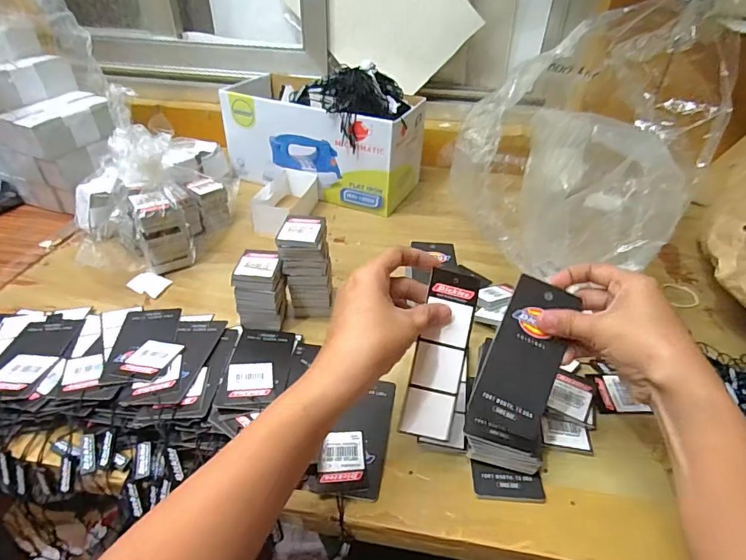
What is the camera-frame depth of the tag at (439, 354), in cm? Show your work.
Edges: (457, 271), (422, 437)
Real span across the line of sight ≈ 12.3 cm
Span in pixels = sqrt((457 - 422)^2 + (437 - 271)^2) = 170 px
Focal length ≈ 450 px
Depth = focal length * real span / span in pixels = 450 * 12.3 / 170 = 32.6 cm
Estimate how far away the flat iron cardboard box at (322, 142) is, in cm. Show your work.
Edges: (222, 125), (421, 158)
Real span across the line of sight ≈ 30.2 cm
Span in pixels = sqrt((421 - 222)^2 + (158 - 125)^2) = 202 px
Depth = focal length * real span / span in pixels = 450 * 30.2 / 202 = 67.3 cm
